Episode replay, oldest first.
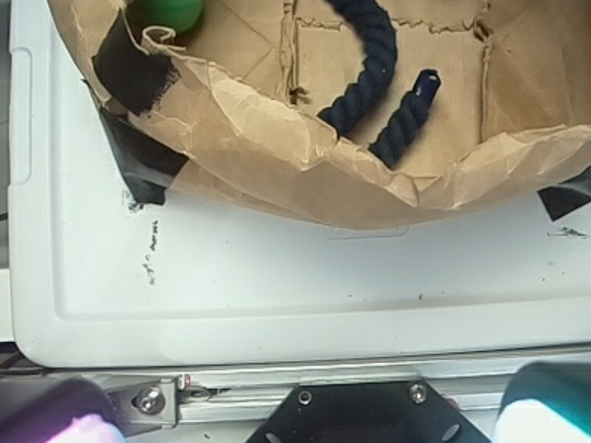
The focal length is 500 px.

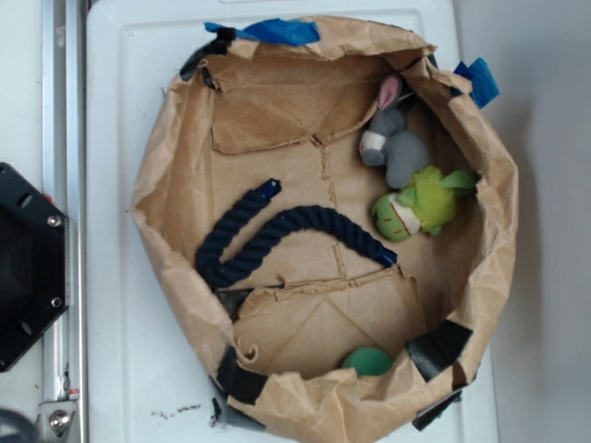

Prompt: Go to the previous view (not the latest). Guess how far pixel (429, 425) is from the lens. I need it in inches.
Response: Roughly 9.5 in.

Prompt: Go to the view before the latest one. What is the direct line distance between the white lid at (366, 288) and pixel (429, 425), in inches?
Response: Approximately 3.1 in.

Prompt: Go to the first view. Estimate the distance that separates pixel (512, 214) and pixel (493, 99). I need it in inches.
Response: roughly 2.6 in

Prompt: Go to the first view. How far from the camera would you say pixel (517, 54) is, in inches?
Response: 10.9 in, roughly.

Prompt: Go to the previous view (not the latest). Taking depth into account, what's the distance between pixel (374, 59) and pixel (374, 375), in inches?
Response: 6.6 in or so.

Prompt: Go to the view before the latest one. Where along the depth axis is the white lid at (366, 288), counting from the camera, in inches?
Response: Roughly 10.9 in from the viewpoint.

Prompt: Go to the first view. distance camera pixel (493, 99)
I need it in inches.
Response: Approximately 10.8 in.

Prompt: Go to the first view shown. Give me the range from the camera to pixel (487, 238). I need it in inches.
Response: Estimated at 11.0 in.

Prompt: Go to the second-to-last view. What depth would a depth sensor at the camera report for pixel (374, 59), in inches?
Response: About 10.1 in from the camera.

